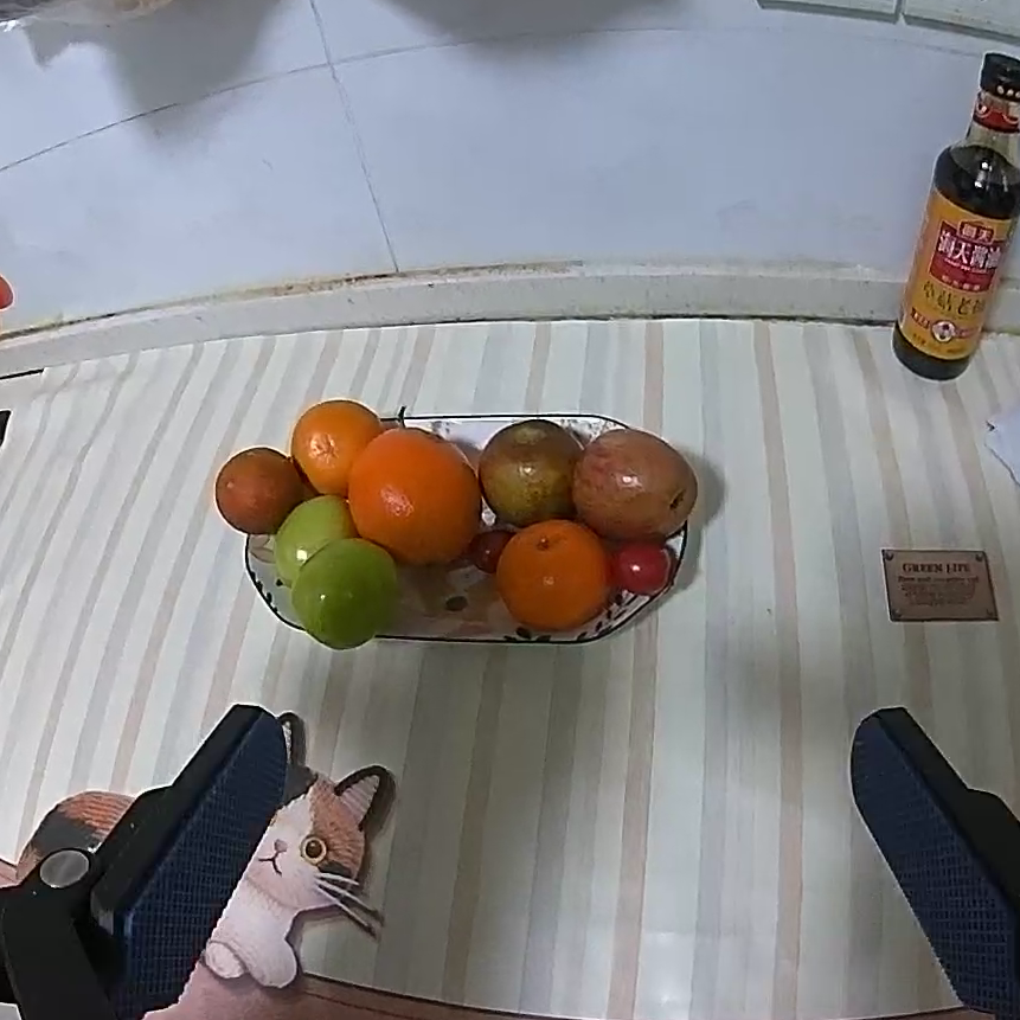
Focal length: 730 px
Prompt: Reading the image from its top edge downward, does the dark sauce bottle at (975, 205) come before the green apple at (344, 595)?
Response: yes

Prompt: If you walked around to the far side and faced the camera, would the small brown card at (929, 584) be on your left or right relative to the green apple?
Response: left

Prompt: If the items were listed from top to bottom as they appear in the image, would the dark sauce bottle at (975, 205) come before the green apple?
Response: yes

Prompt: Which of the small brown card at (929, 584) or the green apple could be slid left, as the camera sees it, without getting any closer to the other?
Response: the green apple

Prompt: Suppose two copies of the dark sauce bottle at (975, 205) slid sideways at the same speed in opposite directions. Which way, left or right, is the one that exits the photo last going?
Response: left

